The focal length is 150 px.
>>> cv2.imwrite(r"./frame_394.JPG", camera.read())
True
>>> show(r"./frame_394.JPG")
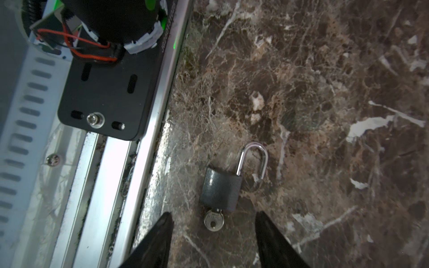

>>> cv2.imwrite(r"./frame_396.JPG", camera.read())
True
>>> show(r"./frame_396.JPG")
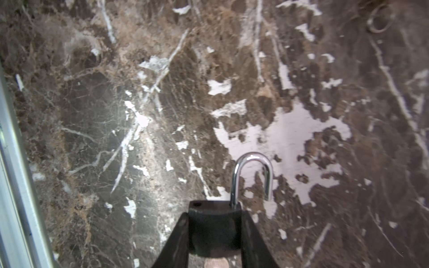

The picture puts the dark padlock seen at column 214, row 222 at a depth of 3 in.
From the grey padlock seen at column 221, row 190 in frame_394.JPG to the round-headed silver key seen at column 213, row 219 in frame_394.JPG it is 1 in.
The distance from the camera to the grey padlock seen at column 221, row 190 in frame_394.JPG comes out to 5 in.
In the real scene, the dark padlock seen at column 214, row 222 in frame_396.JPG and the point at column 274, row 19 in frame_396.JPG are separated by 7 in, point to point.
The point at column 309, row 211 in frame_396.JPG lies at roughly 6 in from the camera.
